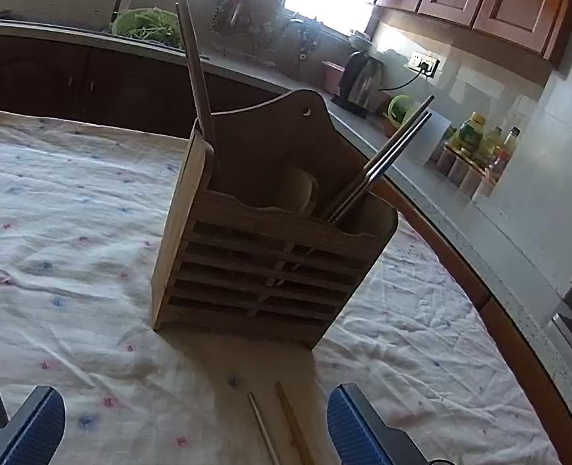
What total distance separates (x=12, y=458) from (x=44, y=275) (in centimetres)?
24.0

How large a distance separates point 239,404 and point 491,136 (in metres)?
1.313

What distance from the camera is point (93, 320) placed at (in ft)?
0.838

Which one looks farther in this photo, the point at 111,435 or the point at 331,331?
the point at 331,331

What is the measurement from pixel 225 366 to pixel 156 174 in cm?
28.5

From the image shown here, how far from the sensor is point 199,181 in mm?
226

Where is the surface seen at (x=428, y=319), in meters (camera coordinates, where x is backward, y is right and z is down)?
(-0.477, 0.181, 0.102)

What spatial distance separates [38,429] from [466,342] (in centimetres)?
50.8

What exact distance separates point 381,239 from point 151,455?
21.1 centimetres

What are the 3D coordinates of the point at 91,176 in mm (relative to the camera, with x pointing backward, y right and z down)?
(-414, -214, -67)

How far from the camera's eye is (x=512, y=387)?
17.30 inches

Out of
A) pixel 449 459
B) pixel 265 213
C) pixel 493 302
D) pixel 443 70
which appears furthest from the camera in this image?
pixel 443 70

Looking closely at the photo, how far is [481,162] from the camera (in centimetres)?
124.2

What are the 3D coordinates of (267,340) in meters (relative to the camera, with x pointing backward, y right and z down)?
(-0.321, -0.014, 0.087)

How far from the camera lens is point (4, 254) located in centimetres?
26.1

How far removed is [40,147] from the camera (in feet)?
1.396

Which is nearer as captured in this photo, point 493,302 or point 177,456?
point 177,456

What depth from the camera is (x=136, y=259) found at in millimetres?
330

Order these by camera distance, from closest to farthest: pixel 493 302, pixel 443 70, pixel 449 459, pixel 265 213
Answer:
pixel 265 213 < pixel 449 459 < pixel 493 302 < pixel 443 70

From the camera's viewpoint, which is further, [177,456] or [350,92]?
[350,92]

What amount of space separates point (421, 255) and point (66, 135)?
0.557 m

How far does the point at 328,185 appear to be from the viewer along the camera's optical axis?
0.322 m

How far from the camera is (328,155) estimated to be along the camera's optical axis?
0.312 m
